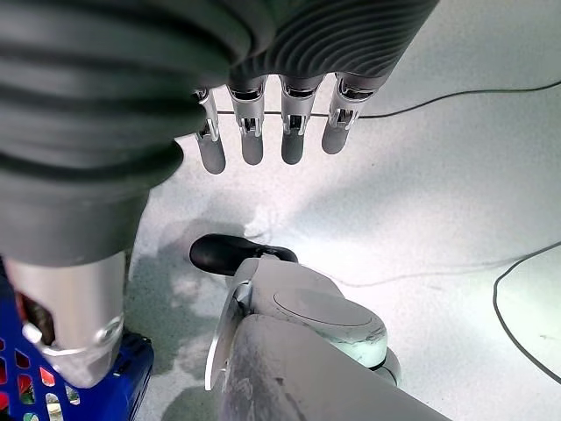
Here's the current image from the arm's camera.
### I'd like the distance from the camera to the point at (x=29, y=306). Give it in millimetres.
Its depth is about 52 millimetres.

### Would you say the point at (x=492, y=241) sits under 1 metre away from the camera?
Yes

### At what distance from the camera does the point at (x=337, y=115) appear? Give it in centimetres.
14.7 centimetres.

